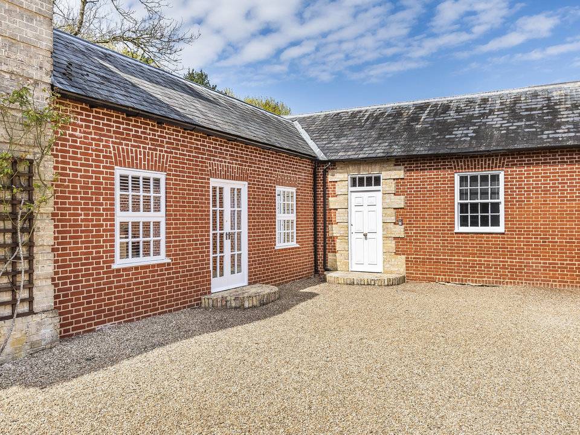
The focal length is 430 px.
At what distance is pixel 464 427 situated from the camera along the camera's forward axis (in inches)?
130

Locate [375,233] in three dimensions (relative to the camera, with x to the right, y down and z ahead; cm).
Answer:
(224, 42, 1115)

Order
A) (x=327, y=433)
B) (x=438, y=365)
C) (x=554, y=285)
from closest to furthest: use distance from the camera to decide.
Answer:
1. (x=327, y=433)
2. (x=438, y=365)
3. (x=554, y=285)

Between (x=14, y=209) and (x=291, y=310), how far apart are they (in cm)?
432

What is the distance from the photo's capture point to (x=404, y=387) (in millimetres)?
4098

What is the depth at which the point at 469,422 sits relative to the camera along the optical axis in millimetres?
3371

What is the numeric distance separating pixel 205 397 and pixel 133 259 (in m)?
3.41

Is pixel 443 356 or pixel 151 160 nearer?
pixel 443 356

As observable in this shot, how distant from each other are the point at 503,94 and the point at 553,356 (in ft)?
29.1

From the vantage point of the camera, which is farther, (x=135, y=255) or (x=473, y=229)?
(x=473, y=229)

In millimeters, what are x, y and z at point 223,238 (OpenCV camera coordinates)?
(-1302, 423, 8648)

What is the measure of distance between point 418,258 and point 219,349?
662 centimetres

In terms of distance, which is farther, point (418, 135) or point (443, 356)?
point (418, 135)

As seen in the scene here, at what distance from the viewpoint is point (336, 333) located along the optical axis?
6.09m

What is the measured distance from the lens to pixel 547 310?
7.30 m

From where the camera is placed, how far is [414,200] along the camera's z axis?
10564mm

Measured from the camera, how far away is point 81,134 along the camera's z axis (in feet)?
20.0

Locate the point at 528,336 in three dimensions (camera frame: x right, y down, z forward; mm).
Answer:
(3273, 1638, 5736)

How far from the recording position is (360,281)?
10113 millimetres

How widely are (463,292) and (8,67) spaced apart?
8.72 metres

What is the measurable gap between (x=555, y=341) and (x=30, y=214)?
675 centimetres

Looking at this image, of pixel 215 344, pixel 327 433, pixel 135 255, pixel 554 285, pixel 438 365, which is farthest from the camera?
pixel 554 285

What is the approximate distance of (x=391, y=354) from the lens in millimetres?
5104
